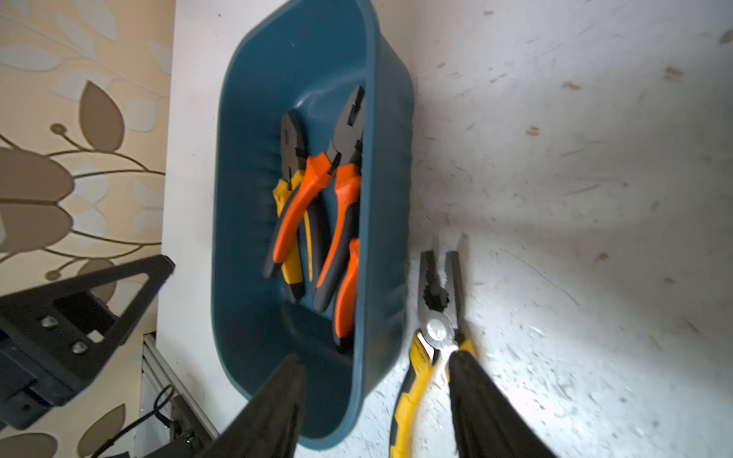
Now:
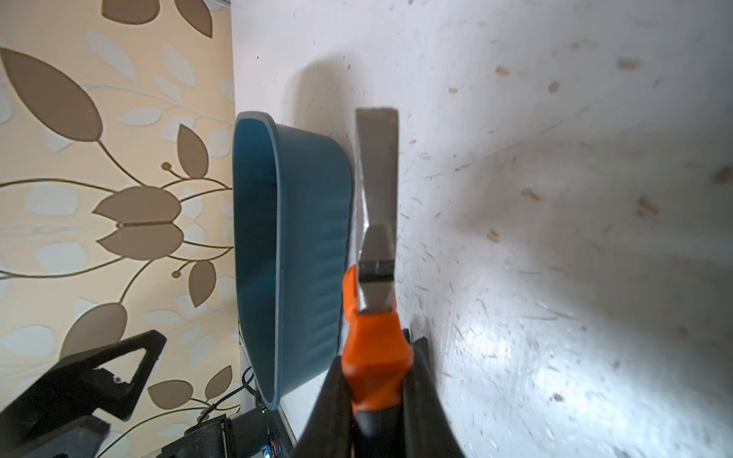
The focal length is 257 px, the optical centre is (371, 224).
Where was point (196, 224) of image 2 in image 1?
[95, 210]
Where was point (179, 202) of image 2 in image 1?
[72, 178]
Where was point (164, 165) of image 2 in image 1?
[55, 127]
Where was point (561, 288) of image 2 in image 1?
[601, 158]
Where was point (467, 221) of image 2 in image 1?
[504, 125]
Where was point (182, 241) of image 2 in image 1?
[70, 230]
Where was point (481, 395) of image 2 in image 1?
[520, 289]
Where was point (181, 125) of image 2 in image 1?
[89, 82]
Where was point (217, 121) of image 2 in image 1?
[142, 88]
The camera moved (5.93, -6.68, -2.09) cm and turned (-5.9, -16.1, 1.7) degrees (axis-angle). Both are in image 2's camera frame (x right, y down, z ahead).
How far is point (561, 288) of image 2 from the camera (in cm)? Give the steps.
Match in image 1: (601, 158)
Lens distortion: small
Without the rotation = (601, 158) rotated by (5.9, 16.1, -1.7) degrees = (795, 83)
Parallax in x = 795 - 561 = 234 px
Pixels from centre = 795 - 371 = 424 px
Depth = (focal length × move right - pixels from centre × move ahead) / parallax = (257 × 5.93 - 424 × (-2.09)) / 234 = (1524.01 - (-886.16)) / 234 = 2410.17 / 234 = 10.3 cm
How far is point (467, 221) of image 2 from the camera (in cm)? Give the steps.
Match in image 1: (504, 125)
Lens distortion: small
Without the rotation = (504, 125) rotated by (5.9, 16.1, -1.7) degrees = (622, 59)
Parallax in y = 59 - 221 = -162 px
Pixels from centre = 59 - 224 = -165 px
Depth = (focal length × move down - pixels from centre × move ahead) / parallax = (257 × (-6.68) - (-165) × (-2.09)) / (-162) = (-1716.76 - 344.85) / (-162) = -2061.61 / (-162) = 12.7 cm
